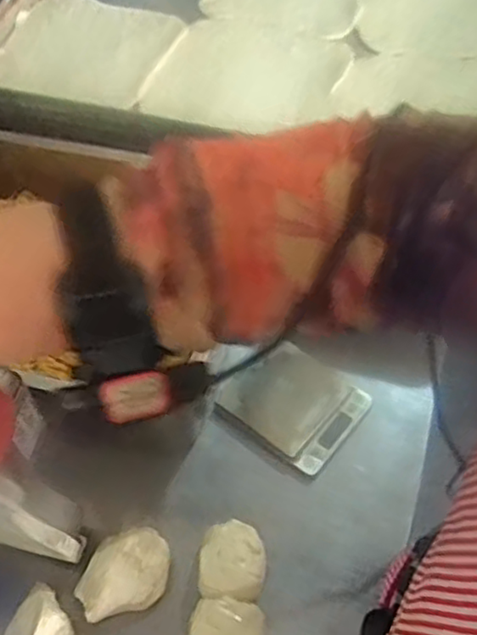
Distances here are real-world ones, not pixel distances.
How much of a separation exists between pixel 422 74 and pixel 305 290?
1.809ft

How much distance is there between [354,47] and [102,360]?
0.609 m

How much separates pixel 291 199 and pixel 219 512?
0.410 meters

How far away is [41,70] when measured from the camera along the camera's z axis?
744mm

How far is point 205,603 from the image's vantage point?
519 millimetres

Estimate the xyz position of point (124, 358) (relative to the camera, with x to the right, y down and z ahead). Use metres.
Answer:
(-0.050, 0.018, 0.292)

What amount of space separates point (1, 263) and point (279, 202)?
0.365 feet

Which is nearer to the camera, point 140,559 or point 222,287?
point 222,287

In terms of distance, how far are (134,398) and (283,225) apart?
0.100 meters

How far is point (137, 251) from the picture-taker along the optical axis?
0.268 m

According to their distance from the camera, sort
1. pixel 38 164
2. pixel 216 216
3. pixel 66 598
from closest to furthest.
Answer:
1. pixel 216 216
2. pixel 66 598
3. pixel 38 164

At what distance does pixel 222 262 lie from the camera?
269 millimetres

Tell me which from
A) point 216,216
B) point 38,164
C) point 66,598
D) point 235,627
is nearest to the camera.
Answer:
point 216,216

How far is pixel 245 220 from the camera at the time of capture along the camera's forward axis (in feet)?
0.893

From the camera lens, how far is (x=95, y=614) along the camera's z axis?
0.539 meters

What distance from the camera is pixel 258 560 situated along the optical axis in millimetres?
545

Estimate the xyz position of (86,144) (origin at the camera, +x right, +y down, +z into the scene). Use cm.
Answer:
(-14.9, -16.8, 67.5)

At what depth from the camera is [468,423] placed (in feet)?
1.731

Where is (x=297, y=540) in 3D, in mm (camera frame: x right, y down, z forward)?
(54, 204, 587)

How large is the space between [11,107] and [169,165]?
508 mm

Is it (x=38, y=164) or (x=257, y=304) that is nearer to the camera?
(x=257, y=304)

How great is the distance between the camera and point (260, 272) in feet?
0.906

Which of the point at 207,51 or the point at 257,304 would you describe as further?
the point at 207,51
